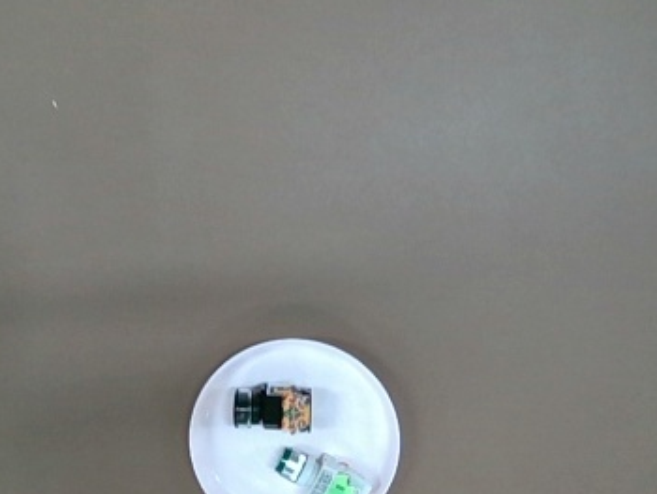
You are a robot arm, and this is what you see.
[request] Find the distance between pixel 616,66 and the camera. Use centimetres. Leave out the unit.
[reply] 61.4
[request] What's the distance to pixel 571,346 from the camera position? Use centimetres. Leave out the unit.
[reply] 63.1
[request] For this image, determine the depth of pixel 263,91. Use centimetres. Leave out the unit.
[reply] 62.2
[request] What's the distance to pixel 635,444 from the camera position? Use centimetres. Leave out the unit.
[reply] 63.6
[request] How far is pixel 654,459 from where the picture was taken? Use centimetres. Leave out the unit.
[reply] 63.7
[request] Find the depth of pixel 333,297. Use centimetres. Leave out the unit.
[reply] 63.4
